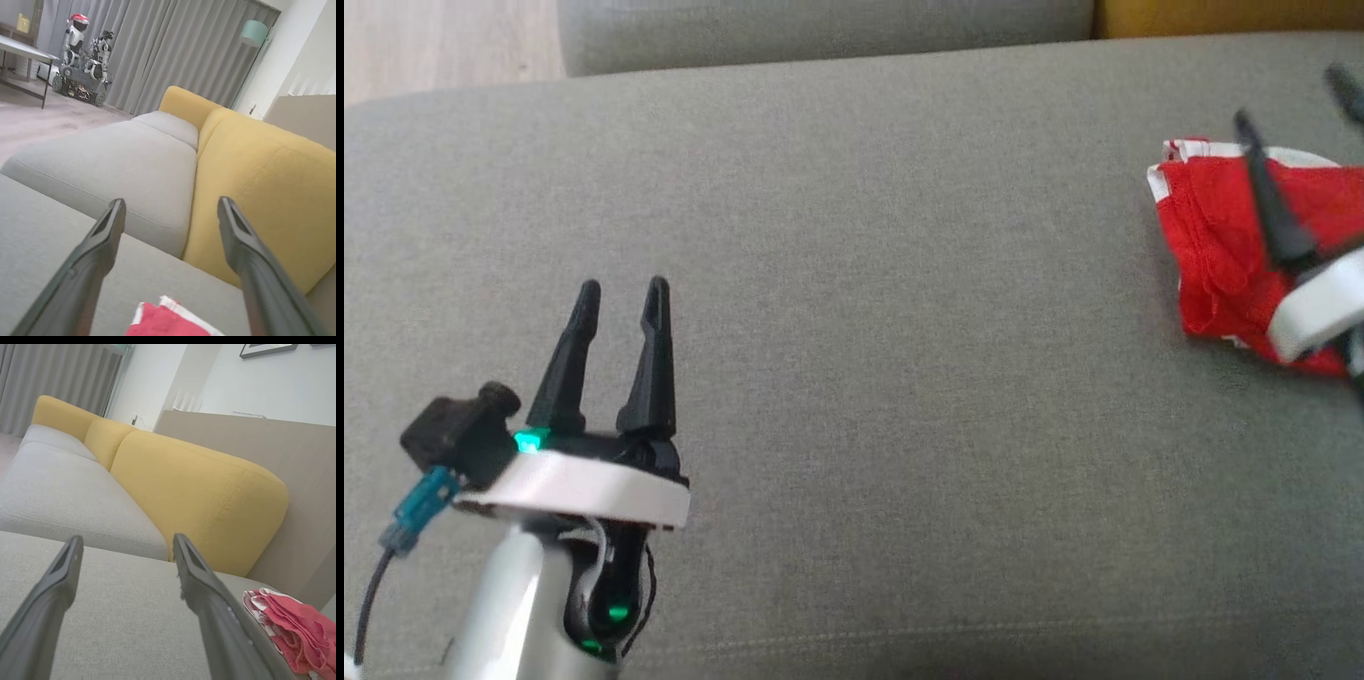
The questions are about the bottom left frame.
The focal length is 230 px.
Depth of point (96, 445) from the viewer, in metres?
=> 2.054 m
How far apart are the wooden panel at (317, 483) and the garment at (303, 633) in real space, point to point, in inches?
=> 24.3 in
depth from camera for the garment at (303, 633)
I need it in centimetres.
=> 37.3 cm
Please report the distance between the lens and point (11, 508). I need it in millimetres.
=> 514 mm
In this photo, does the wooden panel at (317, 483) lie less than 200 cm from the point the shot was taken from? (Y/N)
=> Y
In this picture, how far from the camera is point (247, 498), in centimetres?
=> 73.9 cm
